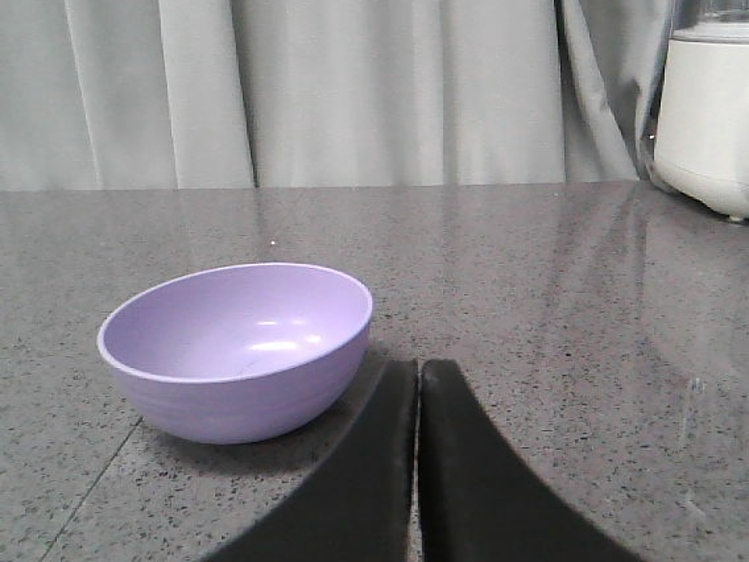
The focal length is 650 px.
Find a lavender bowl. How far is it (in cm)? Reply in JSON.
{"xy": [227, 355], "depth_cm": 37.9}
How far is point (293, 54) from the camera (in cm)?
77.2
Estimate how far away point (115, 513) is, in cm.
28.5
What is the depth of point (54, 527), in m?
0.279
